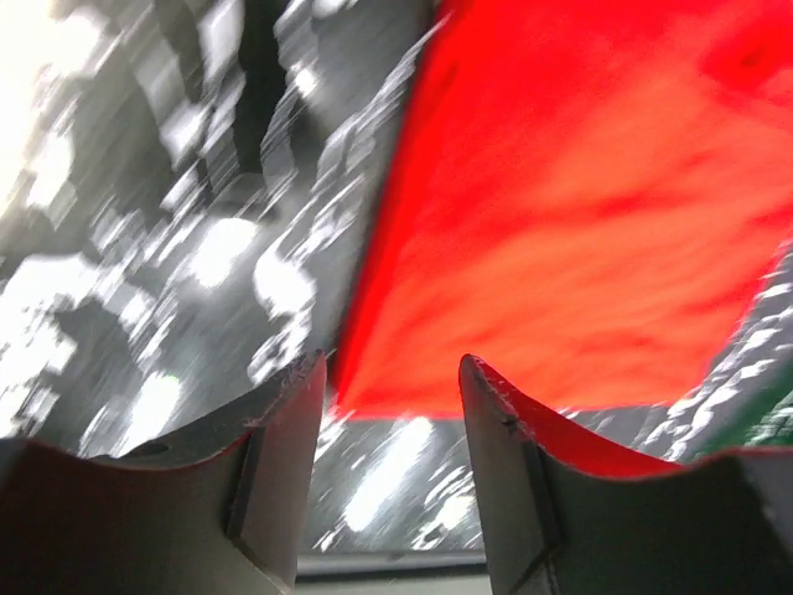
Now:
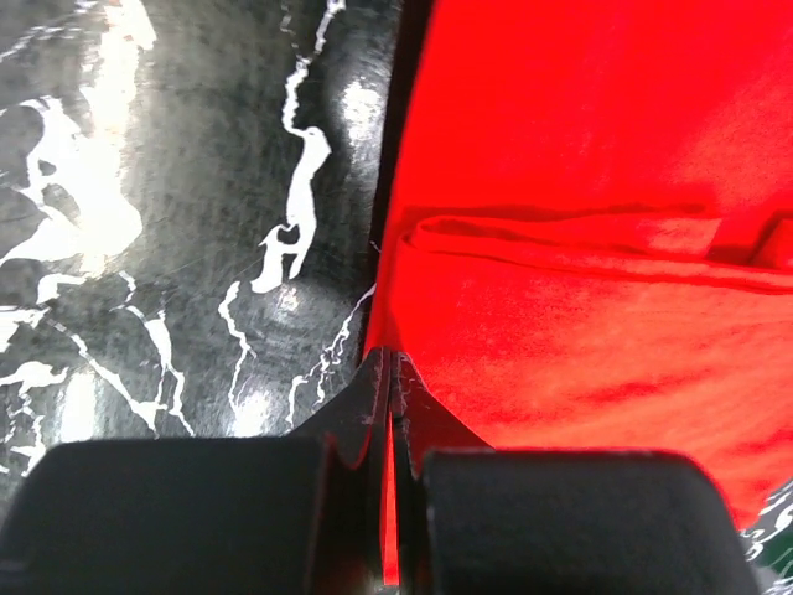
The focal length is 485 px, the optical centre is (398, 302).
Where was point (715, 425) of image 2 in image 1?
[678, 271]
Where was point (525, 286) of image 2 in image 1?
[561, 56]
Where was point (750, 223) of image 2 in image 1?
[738, 41]
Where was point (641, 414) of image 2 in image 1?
[627, 239]
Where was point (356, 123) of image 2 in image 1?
out of view
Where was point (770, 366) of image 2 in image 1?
[729, 206]
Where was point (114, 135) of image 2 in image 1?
out of view
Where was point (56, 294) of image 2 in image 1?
out of view
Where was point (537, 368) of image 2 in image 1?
[555, 157]
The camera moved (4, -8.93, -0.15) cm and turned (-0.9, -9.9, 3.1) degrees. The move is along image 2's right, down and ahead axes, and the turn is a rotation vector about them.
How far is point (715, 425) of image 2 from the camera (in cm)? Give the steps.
Match in image 1: (678, 271)
Lens distortion: small
Without the rotation = (678, 271) rotated by (0.9, 9.9, -3.1) degrees = (801, 239)
Disparity in y = 239 - 425 = -186 px
Pixels from centre = 239 - 302 = -63 px
Depth = (focal length · move down - pixels from centre · move ahead) / disparity = (485 · (-8.93) - (-63) · (-0.15)) / (-186) = (-4331.05 - 9.45) / (-186) = -4340.5 / (-186) = 23.3 cm
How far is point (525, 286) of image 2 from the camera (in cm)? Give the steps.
Match in image 1: (561, 56)
Lens distortion: small
Without the rotation = (561, 56) rotated by (0.9, 9.9, -3.1) degrees = (647, 16)
Disparity in y = 16 - 286 = -270 px
Pixels from centre = 16 - 302 = -286 px
Depth = (focal length · move down - pixels from centre · move ahead) / disparity = (485 · (-8.93) - (-286) · (-0.15)) / (-270) = (-4331.05 - 42.9) / (-270) = -4373.95 / (-270) = 16.2 cm
